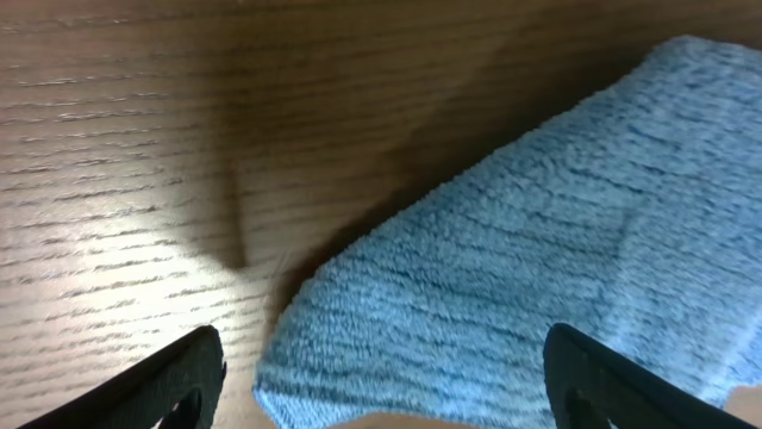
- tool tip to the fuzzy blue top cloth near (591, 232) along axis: 27 millimetres
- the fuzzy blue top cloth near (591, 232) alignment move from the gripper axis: right: 62 millimetres and up: 20 millimetres
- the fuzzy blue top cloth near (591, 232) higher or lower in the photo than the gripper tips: higher
